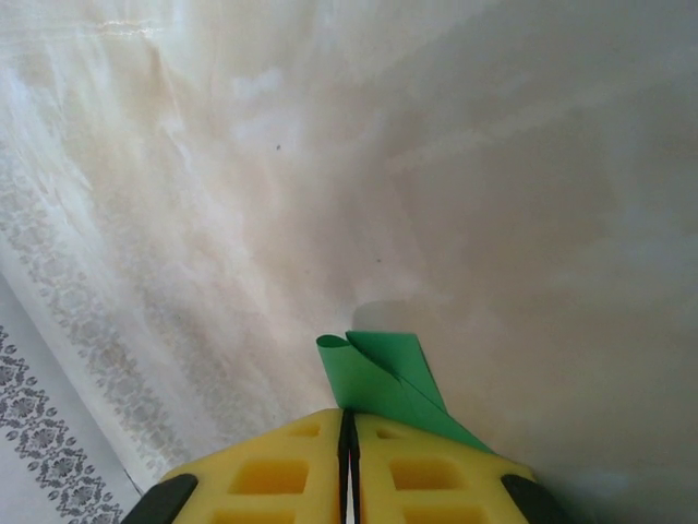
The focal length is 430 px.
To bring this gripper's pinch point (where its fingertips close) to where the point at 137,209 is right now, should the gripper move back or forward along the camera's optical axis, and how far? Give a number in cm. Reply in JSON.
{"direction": "forward", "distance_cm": 3.5}

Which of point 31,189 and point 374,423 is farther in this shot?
point 31,189

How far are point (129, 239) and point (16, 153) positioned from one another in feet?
0.371

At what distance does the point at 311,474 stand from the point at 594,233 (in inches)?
2.00

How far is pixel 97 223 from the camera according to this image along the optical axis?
0.165m

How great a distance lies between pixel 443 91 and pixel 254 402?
0.115 metres

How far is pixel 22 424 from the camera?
2.160 ft

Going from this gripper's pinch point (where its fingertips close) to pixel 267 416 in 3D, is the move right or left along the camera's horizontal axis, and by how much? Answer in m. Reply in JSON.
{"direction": "left", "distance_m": 0.026}

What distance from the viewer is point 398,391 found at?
80 mm

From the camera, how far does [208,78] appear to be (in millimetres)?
76

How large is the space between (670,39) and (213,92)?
0.067 metres

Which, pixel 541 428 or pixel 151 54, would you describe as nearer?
pixel 541 428

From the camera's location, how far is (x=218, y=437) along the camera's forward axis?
0.187 m

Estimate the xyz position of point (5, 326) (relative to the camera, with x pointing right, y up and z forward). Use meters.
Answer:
(-0.529, -0.093, 0.654)

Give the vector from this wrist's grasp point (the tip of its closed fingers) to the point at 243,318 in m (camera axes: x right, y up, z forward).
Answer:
(-0.028, 0.022, 0.018)

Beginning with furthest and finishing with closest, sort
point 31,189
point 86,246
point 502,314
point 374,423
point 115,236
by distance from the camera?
point 31,189 > point 86,246 > point 115,236 > point 374,423 > point 502,314

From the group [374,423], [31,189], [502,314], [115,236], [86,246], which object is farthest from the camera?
[31,189]

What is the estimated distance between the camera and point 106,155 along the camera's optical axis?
0.415 ft

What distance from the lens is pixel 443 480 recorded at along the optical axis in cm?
7.1

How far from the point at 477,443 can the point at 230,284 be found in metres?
0.068

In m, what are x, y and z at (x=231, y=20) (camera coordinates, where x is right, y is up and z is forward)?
(-0.018, 0.038, 0.065)

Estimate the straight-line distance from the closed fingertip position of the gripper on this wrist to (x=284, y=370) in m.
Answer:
0.025

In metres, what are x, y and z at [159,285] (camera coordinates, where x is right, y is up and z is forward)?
(-0.065, -0.006, 0.146)

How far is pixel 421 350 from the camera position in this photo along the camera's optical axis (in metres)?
0.071

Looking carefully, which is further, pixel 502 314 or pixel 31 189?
pixel 31 189

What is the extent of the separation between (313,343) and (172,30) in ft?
0.216

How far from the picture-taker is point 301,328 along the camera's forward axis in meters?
0.093
